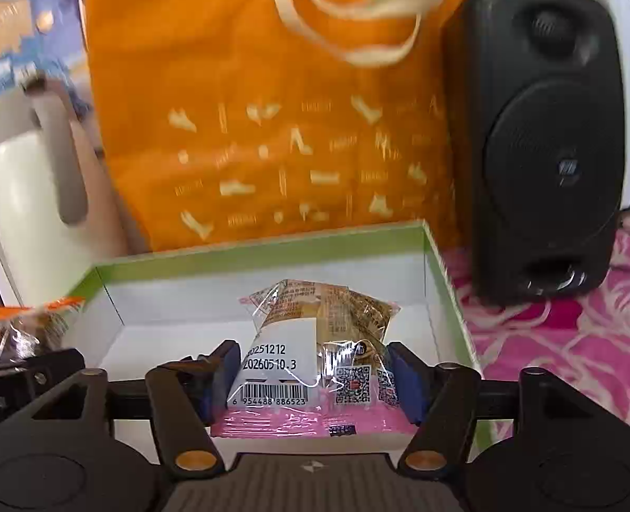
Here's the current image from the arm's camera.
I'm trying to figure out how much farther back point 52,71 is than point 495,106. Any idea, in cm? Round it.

11cm.

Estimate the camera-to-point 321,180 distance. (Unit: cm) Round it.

30cm.

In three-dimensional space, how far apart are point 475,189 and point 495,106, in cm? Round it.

6cm.

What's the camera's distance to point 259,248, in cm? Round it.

27cm.

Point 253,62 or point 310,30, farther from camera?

Point 253,62.

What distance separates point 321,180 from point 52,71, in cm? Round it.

31cm.

